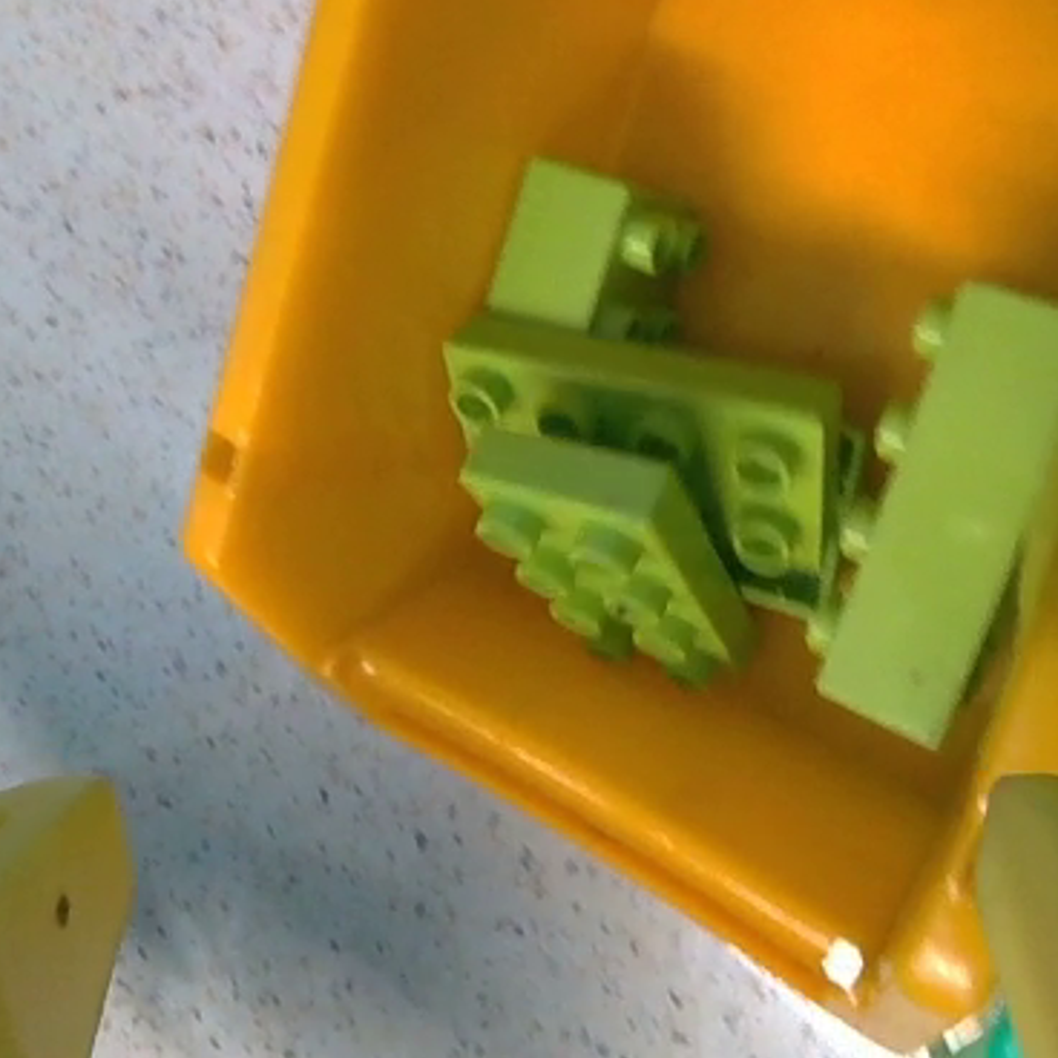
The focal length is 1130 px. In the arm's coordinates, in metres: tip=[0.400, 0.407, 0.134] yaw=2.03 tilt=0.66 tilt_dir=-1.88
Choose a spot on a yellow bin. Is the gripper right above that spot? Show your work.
Yellow bin: pixel (1042, 1)
Where the gripper would land: (823, 640)
Error right in the image ≈ 0.027 m
Error up in the image ≈ 0.098 m
Image right, in the arm's axes = (cos(yaw), sin(yaw)) = (cos(2.03), sin(2.03)) = (-0.443, 0.896)
Image up, in the arm's axes = (-sin(yaw), cos(yaw)) = (-0.896, -0.443)
Move = error right * image right + error up * image up = 0.027 * (-0.443, 0.896) + 0.098 * (-0.896, -0.443) = (-0.100, -0.019) m
Target = tip + move = (0.400, 0.407) + (-0.100, -0.019) = (0.300, 0.388) m
Length of the move = sqrt((-0.100)^2 + (-0.019)^2) = 0.102 m
Lined up (within 0.02 m)? 0.102 >= 0.02, so no
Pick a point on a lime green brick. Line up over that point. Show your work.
Lime green brick: pixel (602, 533)
Where the gripper would land: (823, 640)
Error right in the image ≈ -0.027 m
Error up in the image ≈ 0.017 m
Image right, in the arm's axes = (cos(yaw), sin(yaw)) = (cos(2.03), sin(2.03)) = (-0.443, 0.896)
Image up, in the arm's axes = (-sin(yaw), cos(yaw)) = (-0.896, -0.443)
Move = error right * image right + error up * image up = -0.027 * (-0.443, 0.896) + 0.017 * (-0.896, -0.443) = (-0.003, -0.032) m
Target = tip + move = (0.400, 0.407) + (-0.003, -0.032) = (0.397, 0.375) m
Length of the move = sqrt((-0.003)^2 + (-0.032)^2) = 0.032 m
Already lined up (within 0.02 m)? 0.032 >= 0.02, so no
